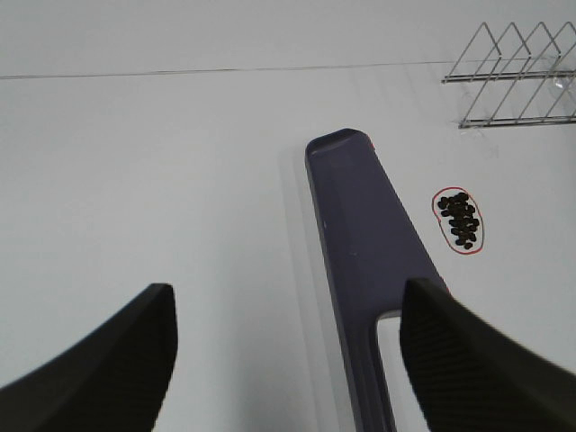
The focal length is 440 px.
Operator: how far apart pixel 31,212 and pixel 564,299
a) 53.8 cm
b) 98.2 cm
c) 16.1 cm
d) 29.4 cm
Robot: a)
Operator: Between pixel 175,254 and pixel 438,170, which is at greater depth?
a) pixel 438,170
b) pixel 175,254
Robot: a)
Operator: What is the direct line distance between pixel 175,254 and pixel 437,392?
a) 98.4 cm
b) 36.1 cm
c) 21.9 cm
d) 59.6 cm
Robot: b)
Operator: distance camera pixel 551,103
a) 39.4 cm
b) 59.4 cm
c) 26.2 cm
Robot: b)
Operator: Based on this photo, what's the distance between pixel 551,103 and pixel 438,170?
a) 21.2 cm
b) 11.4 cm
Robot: a)
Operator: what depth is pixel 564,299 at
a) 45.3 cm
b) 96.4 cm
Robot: a)
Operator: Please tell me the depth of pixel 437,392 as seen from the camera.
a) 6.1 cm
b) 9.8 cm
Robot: b)
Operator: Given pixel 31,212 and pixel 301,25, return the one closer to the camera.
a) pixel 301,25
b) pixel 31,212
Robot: b)
